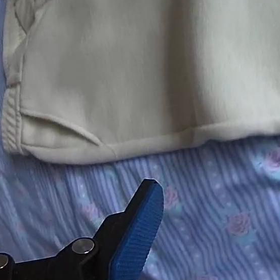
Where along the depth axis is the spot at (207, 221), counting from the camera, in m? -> 0.260
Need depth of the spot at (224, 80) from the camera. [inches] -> 8.0
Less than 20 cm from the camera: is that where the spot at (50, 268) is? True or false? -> True.
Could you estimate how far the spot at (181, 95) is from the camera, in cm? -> 24.5
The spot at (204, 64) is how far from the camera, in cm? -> 20.7
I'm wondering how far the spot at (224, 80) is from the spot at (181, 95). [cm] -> 4.9
